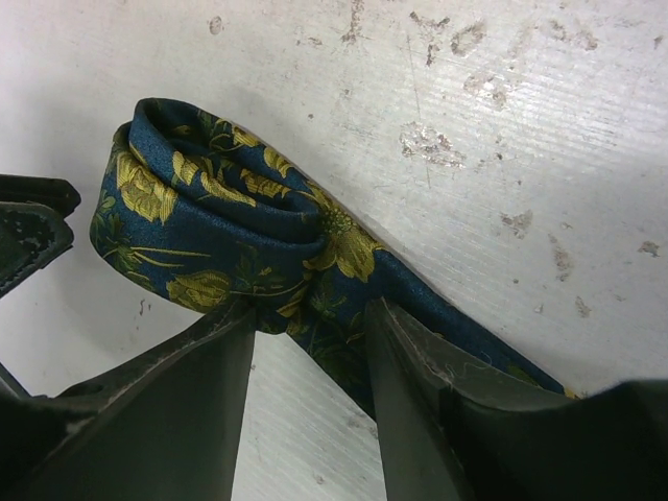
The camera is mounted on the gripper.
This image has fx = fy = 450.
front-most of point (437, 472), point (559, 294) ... Point (437, 472).
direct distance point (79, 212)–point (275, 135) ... 12.9 cm.
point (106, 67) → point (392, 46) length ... 14.4 cm.
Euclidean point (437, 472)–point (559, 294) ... 7.9 cm.
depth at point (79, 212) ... 23.1 cm.
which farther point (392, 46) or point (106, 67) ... Point (106, 67).
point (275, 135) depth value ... 16.9 cm.
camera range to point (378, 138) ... 15.1 cm.
